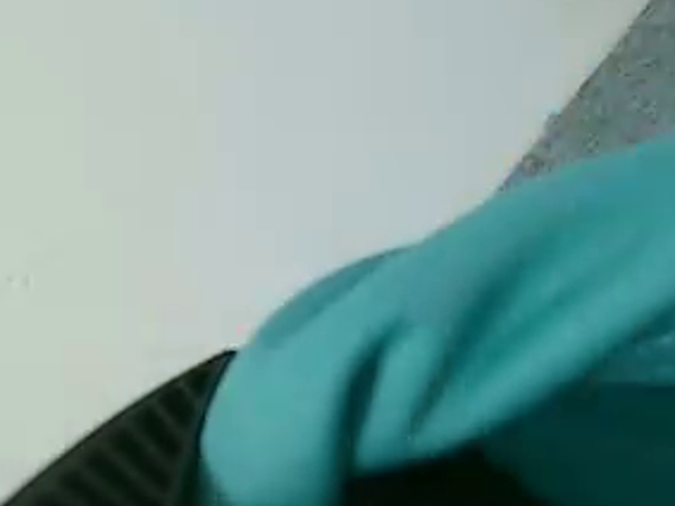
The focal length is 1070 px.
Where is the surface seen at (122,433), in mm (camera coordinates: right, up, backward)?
(-23, -19, -117)

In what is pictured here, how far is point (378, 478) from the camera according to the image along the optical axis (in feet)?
0.382

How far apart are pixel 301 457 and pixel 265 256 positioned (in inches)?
16.04

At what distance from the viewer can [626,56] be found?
511 mm

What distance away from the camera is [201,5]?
1.493 ft

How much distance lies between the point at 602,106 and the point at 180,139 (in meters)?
0.200

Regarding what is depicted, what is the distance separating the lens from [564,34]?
1.644 feet

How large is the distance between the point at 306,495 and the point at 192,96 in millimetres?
380

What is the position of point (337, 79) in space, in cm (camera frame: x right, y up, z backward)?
(0.0, 7.9, -48.5)

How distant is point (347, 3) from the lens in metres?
0.469

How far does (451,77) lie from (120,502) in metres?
0.412

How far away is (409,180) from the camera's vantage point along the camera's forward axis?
516 millimetres

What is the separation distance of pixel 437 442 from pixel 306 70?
14.91 inches

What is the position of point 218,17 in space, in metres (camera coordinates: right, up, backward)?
(-0.052, 0.102, -0.461)

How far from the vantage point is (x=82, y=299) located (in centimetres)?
50.8

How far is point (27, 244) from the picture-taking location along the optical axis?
1.608 feet

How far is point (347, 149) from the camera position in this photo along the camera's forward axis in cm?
50.2
